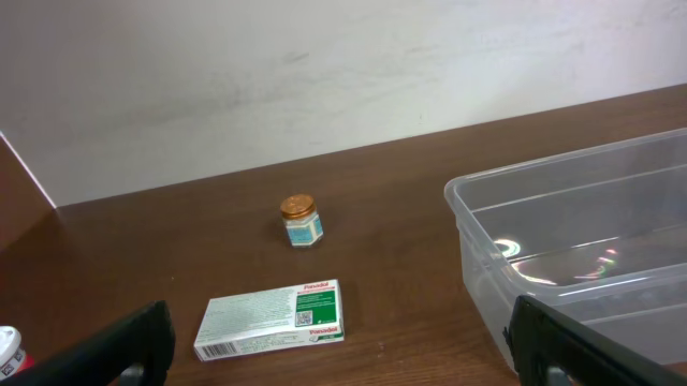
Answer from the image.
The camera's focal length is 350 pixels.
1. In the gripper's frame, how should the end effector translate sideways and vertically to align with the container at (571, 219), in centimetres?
Move 21 cm to the right and 9 cm down.
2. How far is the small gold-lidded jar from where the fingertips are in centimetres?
About 30 cm from the small gold-lidded jar.
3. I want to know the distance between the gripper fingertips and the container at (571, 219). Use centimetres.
31 cm away.
